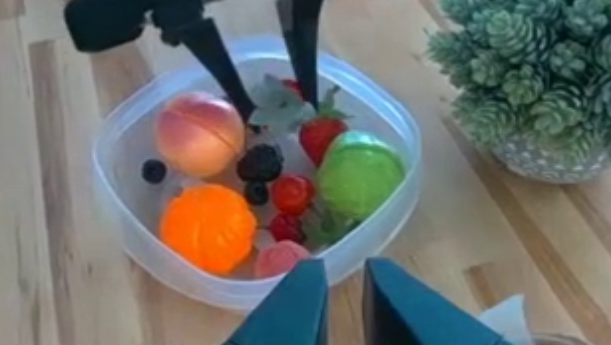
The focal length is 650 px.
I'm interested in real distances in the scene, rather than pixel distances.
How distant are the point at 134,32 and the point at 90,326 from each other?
166 millimetres

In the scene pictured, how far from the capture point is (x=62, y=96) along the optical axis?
488mm

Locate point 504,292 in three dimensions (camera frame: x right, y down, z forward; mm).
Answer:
(117, 70, 385)

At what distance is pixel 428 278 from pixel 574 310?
8.4 cm

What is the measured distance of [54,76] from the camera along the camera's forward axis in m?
0.504

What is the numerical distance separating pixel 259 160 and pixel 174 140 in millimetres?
55

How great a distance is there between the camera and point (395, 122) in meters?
0.431

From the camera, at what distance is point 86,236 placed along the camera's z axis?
40.3 cm

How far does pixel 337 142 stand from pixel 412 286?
11.87 inches

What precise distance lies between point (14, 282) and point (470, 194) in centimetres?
29.3

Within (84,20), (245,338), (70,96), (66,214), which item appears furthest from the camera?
(70,96)

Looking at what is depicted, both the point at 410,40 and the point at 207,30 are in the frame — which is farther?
the point at 410,40

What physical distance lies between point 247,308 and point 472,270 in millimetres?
139

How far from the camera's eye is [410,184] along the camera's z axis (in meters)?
0.382

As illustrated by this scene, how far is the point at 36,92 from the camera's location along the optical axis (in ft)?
1.613

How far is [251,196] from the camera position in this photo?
1.356ft

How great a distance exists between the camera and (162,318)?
14.39 inches

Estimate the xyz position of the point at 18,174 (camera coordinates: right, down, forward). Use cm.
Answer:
(-19.6, 0.1, 43.6)

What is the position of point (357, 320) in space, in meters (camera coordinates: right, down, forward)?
(0.029, 0.083, 0.364)

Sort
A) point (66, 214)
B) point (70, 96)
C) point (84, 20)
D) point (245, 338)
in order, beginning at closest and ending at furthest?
point (245, 338), point (84, 20), point (66, 214), point (70, 96)

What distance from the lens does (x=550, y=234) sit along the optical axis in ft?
1.356

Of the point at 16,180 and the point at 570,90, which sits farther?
the point at 16,180

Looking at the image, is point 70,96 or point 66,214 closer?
point 66,214
